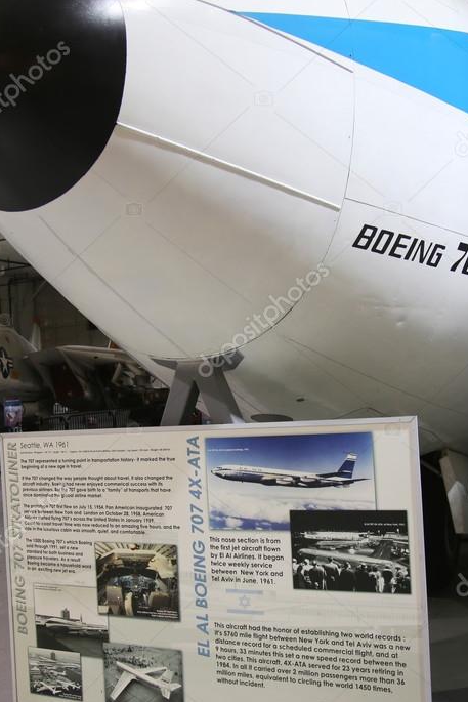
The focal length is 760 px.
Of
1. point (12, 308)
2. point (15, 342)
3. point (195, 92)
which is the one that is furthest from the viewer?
point (12, 308)

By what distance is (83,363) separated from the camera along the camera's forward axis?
18.4 meters

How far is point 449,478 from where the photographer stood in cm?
472

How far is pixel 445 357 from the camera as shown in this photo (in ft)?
12.5

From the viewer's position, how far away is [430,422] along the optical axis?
4343mm

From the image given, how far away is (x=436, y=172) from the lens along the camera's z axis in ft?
10.8

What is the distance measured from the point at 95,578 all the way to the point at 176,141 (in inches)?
78.0

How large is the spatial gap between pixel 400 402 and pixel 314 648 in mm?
1408

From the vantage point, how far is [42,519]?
11.8ft

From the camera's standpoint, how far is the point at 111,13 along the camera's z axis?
260cm

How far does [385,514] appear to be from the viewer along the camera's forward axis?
293cm

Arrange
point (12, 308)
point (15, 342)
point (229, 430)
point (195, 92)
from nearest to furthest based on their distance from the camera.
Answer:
point (195, 92) < point (229, 430) < point (15, 342) < point (12, 308)

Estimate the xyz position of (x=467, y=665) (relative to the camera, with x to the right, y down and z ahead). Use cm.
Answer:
(137, 185, 444)

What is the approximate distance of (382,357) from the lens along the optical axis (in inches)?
140

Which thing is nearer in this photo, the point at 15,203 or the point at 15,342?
the point at 15,203

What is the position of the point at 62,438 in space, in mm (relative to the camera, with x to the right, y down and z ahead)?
(-809, 412, 3545)

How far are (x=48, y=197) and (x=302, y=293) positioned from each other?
105cm

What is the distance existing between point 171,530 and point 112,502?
0.32m

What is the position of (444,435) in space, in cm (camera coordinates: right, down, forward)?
(127, 51, 460)

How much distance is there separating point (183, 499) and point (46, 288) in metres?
35.7

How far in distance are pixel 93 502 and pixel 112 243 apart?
49.3 inches

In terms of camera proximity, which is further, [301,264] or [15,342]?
[15,342]
